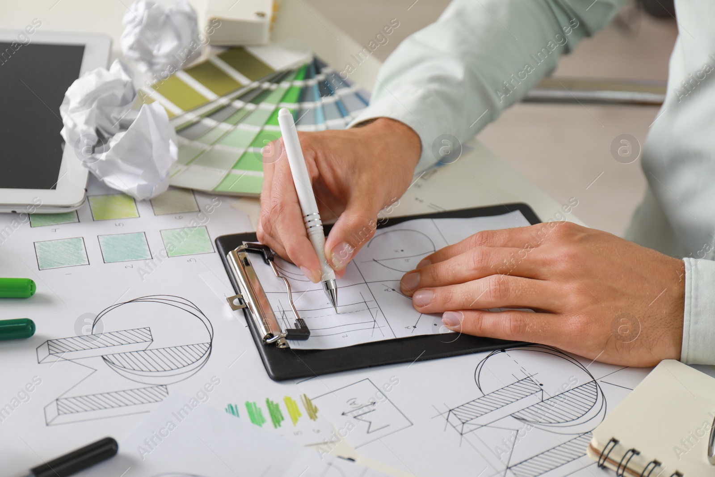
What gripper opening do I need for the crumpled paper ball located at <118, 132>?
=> 6.8 centimetres
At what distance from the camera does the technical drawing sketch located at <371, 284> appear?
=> 54.4 centimetres
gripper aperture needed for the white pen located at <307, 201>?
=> 1.0 centimetres
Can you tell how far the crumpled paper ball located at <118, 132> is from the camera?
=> 59.1 centimetres
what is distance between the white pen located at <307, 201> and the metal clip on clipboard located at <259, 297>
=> 6.9 centimetres
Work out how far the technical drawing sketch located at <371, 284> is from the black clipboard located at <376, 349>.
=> 5.9 centimetres
